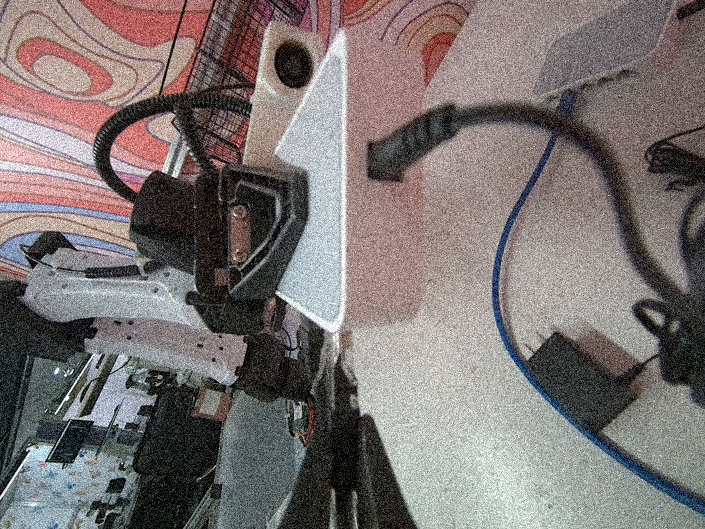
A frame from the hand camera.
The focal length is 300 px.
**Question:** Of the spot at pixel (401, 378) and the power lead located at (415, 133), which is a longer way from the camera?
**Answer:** spot at pixel (401, 378)

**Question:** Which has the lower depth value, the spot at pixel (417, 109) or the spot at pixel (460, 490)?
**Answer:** spot at pixel (417, 109)

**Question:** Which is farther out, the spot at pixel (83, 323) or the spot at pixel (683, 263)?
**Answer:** spot at pixel (83, 323)

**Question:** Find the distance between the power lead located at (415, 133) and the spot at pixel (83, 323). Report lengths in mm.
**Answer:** 444

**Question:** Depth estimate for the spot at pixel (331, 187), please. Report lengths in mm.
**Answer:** 75

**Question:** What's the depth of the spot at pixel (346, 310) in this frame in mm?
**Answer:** 71

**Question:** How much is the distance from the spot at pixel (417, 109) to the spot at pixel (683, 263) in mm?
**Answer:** 234

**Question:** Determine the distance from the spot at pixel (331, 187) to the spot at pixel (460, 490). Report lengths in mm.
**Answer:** 292

